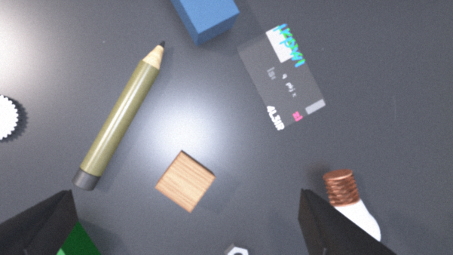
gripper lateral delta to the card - 6.8 centimetres to the right
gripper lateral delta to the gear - 16.3 centimetres to the left
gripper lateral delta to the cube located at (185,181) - 1.5 centimetres to the left
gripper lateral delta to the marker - 7.1 centimetres to the left
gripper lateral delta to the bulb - 12.0 centimetres to the right
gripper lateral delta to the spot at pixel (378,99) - 16.5 centimetres to the right
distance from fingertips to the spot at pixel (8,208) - 21.4 centimetres
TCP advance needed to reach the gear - 13.0 centimetres
